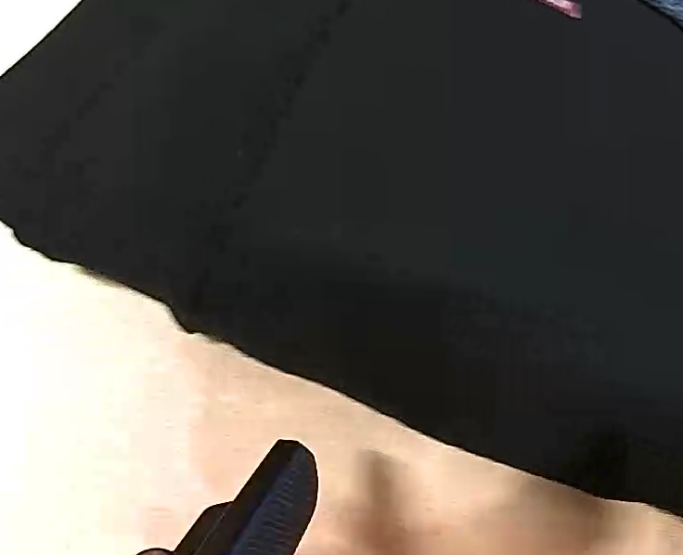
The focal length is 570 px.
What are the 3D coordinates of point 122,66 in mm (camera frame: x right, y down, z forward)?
(-84, -74, 188)

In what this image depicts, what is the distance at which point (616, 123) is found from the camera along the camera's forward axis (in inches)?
6.64

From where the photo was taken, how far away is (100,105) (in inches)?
7.27

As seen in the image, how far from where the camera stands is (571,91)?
171mm

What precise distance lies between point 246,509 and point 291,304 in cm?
7.7

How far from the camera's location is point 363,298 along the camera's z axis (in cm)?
15.9

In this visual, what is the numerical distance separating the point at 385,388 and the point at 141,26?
15.6 cm

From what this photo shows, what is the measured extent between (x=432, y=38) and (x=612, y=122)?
66 millimetres

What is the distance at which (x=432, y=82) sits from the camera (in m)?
0.172

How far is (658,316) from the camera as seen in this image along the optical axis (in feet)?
0.505

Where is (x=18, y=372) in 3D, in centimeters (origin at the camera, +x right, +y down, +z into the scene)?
(-11.4, 3.1, 17.3)

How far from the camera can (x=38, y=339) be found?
174 mm

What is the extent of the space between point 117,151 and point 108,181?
0.41 inches

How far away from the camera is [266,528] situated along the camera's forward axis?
91mm

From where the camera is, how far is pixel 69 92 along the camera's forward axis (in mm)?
189

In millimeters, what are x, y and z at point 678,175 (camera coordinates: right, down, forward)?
(111, -35, 165)

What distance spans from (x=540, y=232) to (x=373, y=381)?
6.5 cm

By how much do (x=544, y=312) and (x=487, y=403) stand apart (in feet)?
0.101
